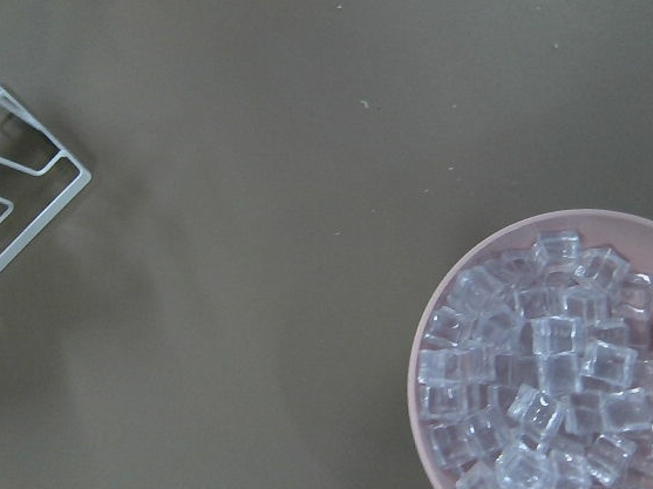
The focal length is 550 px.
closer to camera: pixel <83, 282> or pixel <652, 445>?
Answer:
Pixel <652, 445>.
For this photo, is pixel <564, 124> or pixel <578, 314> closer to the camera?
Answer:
Pixel <578, 314>.
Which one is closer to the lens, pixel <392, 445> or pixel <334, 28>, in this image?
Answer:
Pixel <392, 445>.
